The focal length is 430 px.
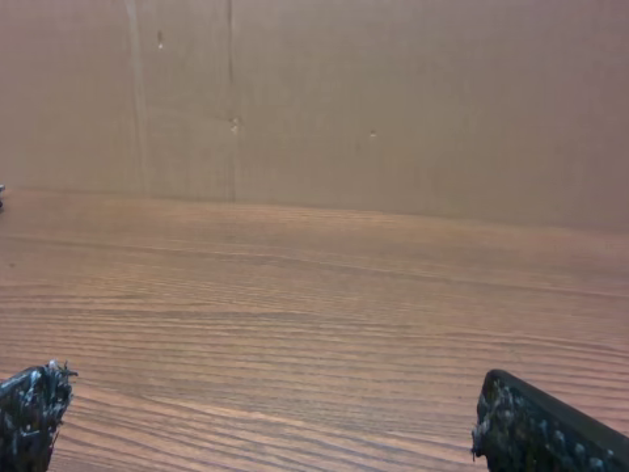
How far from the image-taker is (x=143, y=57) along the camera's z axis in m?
0.56

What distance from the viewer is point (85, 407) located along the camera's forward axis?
29.1 cm

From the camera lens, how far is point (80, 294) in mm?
410

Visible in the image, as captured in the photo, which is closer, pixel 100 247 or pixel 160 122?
pixel 100 247

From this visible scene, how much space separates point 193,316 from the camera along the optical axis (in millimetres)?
388

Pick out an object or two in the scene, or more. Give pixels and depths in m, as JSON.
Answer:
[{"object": "plain brown board", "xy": [384, 91], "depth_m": 0.551}]

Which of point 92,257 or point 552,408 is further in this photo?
point 92,257

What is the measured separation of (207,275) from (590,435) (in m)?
0.41

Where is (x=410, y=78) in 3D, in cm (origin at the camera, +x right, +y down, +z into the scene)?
(11.9, -19.7, 54.3)

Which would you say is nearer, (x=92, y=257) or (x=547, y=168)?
(x=92, y=257)

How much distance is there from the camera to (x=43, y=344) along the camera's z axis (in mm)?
344

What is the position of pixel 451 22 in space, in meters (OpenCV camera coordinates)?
(0.160, -0.251, 0.514)

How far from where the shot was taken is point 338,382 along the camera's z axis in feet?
1.08

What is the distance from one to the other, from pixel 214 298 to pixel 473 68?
1.345ft

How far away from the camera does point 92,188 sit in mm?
646

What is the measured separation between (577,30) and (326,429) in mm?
511

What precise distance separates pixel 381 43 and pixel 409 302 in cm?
31.8

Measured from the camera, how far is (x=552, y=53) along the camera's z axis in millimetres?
517
